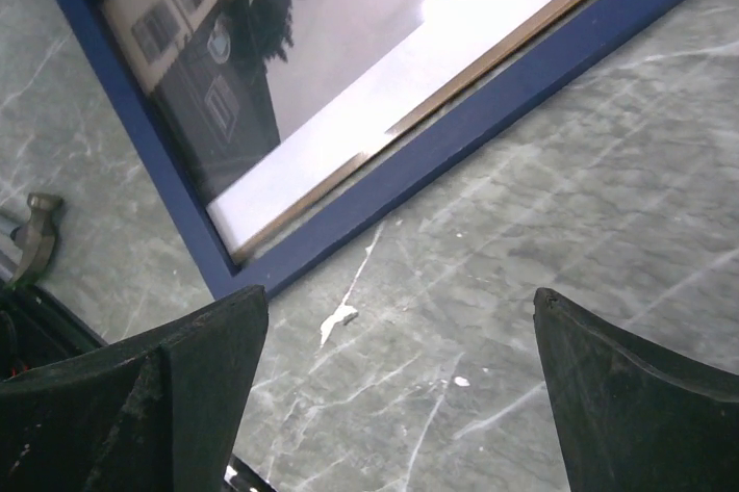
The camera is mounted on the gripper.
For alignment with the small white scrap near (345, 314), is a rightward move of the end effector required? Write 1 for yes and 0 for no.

0

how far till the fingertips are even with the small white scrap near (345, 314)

Approx. 0.061 m.

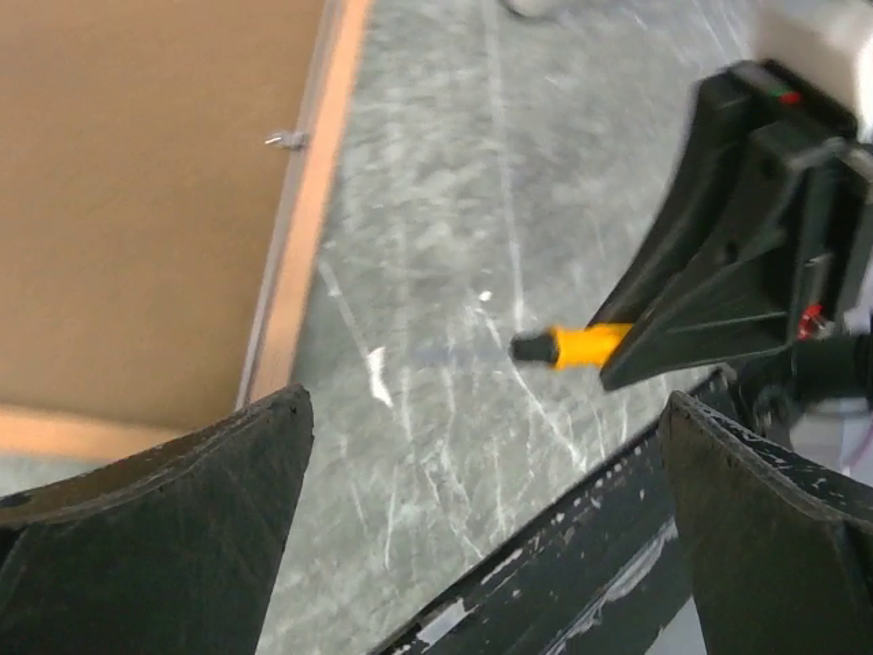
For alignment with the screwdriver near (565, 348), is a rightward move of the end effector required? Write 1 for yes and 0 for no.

1

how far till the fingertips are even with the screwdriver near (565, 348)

Approx. 0.064 m.

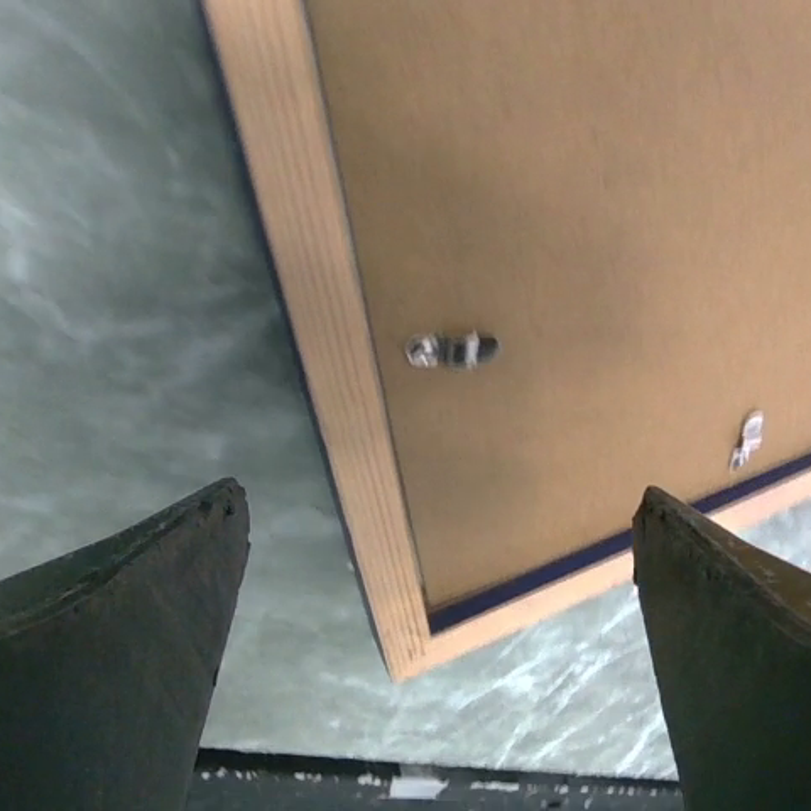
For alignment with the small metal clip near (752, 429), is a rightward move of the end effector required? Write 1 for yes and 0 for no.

1

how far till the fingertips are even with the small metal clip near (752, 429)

Approx. 0.070 m.

